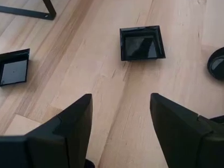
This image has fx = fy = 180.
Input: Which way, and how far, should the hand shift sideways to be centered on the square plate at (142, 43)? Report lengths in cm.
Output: 4.5 centimeters to the right or so.
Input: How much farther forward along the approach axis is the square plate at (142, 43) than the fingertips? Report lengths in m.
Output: Looks like 0.176 meters.
